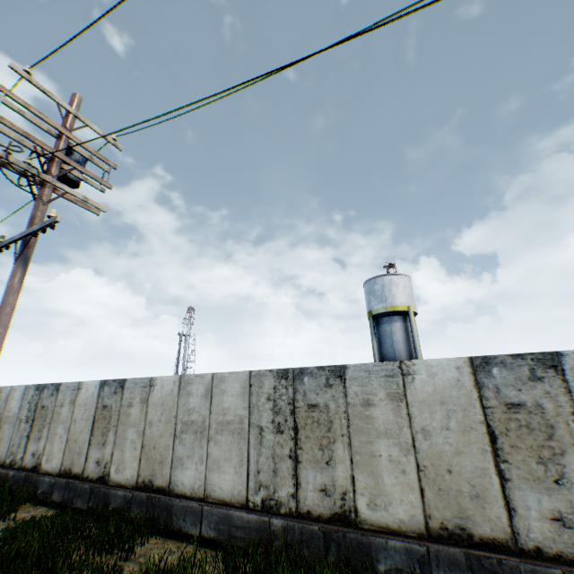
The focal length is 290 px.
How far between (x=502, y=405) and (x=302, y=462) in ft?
13.1

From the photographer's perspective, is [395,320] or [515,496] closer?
[515,496]

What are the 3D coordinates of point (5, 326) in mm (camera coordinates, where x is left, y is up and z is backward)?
(4810, -667, -4910)

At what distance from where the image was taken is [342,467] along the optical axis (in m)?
5.78

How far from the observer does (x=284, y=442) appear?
645 cm

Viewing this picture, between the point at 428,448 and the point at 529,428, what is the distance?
163 cm

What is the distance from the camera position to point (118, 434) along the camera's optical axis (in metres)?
8.78

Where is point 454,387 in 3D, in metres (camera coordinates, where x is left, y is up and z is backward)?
(-3.12, -1.88, -5.36)

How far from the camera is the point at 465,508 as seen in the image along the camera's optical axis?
15.7 ft

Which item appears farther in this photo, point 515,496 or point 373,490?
point 373,490

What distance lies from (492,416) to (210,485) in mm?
6302

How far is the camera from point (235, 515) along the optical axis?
641cm

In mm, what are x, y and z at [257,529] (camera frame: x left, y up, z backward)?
(619, -5154, -6098)

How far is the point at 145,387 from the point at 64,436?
4017mm

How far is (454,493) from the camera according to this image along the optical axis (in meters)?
4.90

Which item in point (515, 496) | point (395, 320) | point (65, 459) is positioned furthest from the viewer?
point (395, 320)

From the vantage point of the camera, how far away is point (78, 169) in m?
6.49

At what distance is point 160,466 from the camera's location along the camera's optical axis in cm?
775

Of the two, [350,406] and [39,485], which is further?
[39,485]

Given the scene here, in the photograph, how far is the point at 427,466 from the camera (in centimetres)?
518

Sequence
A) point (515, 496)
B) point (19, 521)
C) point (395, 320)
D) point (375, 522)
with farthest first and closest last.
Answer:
point (395, 320)
point (19, 521)
point (375, 522)
point (515, 496)

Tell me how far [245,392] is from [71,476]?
696cm

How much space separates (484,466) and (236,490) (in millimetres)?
5109
